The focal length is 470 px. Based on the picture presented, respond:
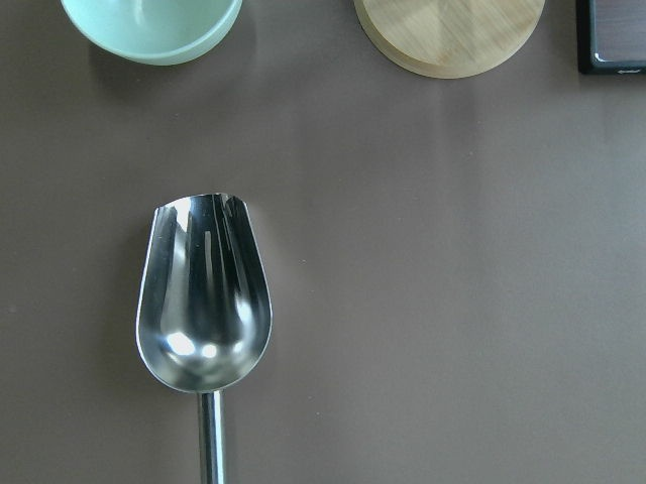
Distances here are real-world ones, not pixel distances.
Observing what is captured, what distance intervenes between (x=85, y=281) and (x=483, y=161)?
32.8 centimetres

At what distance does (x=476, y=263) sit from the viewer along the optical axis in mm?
360

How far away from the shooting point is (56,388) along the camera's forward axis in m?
0.37

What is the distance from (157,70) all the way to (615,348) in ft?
1.37

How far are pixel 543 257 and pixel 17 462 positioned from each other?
444 millimetres

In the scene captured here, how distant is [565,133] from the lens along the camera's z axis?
360 millimetres

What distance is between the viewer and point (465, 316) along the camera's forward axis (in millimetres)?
359

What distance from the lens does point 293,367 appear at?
0.36 metres

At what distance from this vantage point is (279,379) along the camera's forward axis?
364mm

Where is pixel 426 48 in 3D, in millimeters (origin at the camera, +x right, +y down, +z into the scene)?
(77, -144, 350)

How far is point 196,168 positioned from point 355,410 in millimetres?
227

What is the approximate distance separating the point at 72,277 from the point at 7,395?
0.354 feet

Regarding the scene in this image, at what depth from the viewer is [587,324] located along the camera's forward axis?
1.167ft

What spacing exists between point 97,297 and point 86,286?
0.01m

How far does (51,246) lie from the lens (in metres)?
0.37

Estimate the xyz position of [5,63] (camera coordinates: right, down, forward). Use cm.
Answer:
(-25.9, -14.5, 37.8)

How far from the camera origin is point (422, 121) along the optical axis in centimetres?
36.4

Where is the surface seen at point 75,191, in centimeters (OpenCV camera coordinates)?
(-19.9, -4.0, 37.3)
